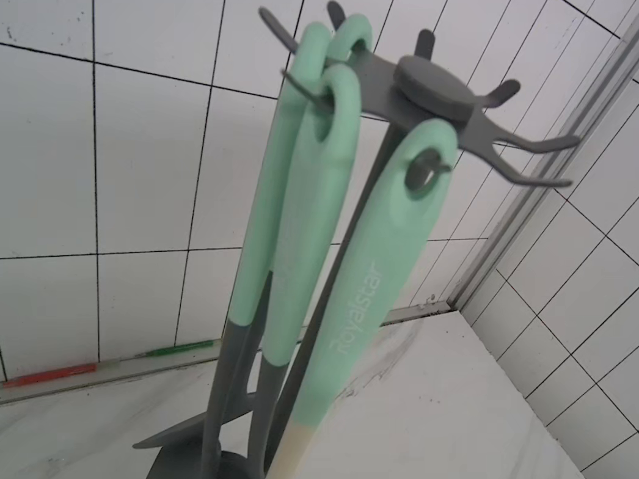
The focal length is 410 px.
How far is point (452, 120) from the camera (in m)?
0.122
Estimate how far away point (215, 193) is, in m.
0.402
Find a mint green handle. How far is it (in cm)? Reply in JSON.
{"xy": [401, 213], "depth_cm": 10.8}
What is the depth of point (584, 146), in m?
0.586
